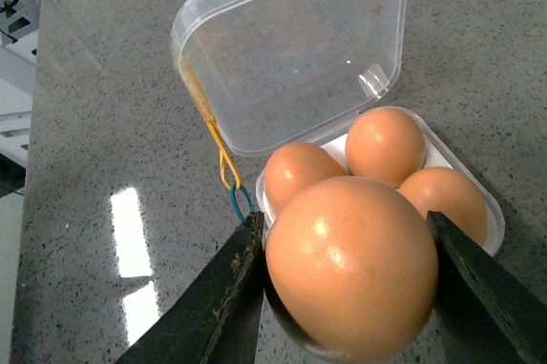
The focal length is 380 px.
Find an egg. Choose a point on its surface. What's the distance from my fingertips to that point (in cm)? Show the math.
Where the fingertips would meet: pixel (336, 225), depth ≈ 10.0 cm
Egg: pixel (350, 253), depth ≈ 7.6 cm
Ahead = object depth - fingertip depth = 7.6 - 10.0 = -2.4 cm
Right of the fingertips ≈ 0.1 cm
Down from the fingertips ≈ 0.0 cm
Total distance = √(ahead² + right² + down²) = √((-2.4)² + 0.1² + 0.0²) = 2.4 cm
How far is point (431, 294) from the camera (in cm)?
7.9
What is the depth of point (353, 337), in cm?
7.4
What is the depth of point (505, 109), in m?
0.248
